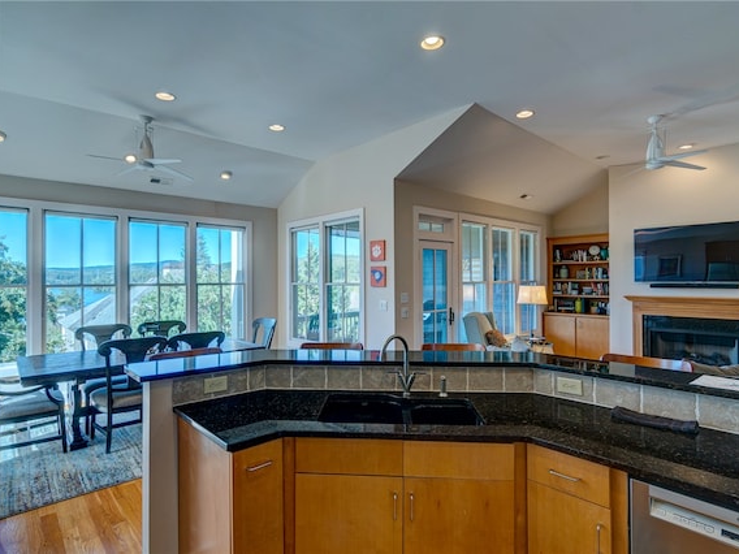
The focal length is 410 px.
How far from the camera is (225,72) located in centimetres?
311

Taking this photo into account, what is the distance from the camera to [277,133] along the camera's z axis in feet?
14.8

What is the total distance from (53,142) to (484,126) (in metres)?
4.56

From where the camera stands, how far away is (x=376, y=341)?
4913 millimetres

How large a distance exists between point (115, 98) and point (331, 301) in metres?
3.38

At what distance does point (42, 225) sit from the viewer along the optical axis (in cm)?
474

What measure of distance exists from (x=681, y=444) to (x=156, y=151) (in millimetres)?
5276

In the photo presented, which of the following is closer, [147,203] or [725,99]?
[725,99]

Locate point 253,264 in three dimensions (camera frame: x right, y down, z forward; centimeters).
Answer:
(-187, -20, 649)

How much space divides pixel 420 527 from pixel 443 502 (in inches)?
5.0

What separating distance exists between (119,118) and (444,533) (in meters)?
4.58

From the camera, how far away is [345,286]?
5.52 meters

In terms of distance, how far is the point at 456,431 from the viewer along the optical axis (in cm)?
159

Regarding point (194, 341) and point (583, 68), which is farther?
point (194, 341)

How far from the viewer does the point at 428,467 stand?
1.57 metres

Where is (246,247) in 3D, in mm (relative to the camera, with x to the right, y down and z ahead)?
(-1970, -467, 6464)

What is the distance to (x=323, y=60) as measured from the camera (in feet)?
9.70

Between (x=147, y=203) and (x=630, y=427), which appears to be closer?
(x=630, y=427)

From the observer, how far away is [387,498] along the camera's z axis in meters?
1.58

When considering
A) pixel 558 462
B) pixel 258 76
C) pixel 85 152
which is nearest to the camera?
pixel 558 462

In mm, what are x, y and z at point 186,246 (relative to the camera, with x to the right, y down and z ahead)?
(-2681, -447, 5904)

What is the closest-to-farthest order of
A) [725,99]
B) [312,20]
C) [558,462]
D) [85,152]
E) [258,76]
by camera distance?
1. [558,462]
2. [312,20]
3. [258,76]
4. [725,99]
5. [85,152]

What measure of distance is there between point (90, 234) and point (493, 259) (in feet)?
18.7
